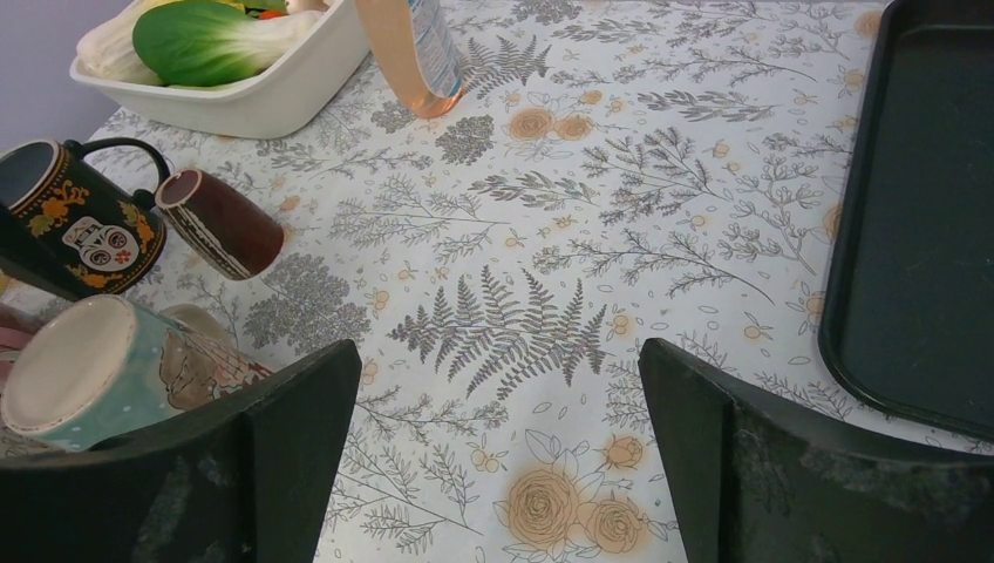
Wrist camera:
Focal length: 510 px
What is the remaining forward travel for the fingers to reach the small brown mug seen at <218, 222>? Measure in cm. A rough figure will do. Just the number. 22
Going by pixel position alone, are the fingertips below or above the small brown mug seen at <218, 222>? below
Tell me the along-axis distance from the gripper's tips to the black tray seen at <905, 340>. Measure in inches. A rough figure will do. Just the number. 3
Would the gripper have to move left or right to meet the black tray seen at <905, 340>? right
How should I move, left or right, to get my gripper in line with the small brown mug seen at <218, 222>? left
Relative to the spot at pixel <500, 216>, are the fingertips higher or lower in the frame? lower
